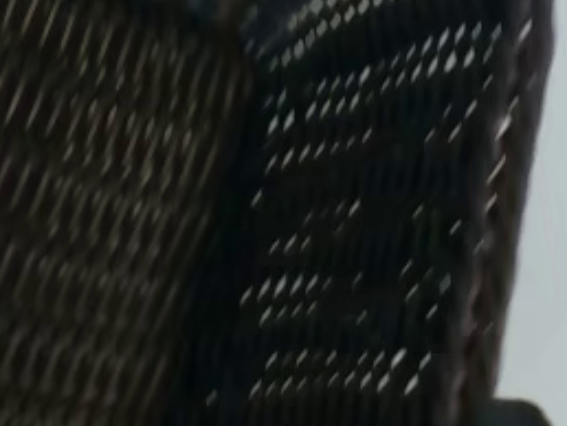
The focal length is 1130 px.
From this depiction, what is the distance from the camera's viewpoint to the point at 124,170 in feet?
1.08

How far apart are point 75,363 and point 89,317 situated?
13 millimetres

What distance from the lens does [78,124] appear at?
32.4cm

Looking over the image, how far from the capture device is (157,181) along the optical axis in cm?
33.4

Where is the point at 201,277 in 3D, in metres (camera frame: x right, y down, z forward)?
(-0.024, 0.019, 0.337)

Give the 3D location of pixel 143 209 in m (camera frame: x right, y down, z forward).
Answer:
(-0.040, -0.001, 0.331)

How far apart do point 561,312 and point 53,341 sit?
17.6cm

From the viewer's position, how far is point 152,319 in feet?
1.08

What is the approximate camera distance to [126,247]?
32.9 centimetres

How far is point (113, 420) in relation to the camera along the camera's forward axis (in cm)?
32.4

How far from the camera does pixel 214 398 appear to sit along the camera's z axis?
0.32m

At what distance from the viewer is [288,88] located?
330 millimetres

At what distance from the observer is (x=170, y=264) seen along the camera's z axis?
334 millimetres

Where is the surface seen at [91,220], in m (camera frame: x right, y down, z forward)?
(-0.054, 0.002, 0.325)
